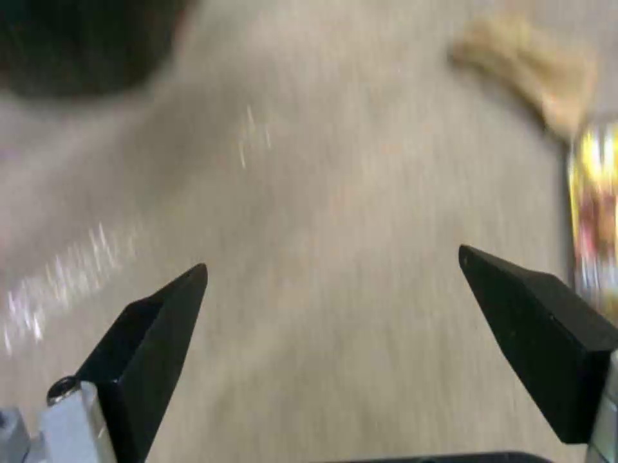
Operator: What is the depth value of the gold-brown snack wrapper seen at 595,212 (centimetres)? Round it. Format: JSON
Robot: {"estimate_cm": 35}
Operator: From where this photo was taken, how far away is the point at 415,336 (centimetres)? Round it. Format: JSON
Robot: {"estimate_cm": 30}
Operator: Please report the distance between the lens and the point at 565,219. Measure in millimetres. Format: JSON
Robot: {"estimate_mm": 364}
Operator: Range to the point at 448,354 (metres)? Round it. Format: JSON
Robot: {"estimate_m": 0.30}
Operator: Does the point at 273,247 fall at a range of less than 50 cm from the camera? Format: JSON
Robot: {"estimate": true}
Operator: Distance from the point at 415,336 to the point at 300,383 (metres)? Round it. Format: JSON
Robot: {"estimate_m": 0.11}
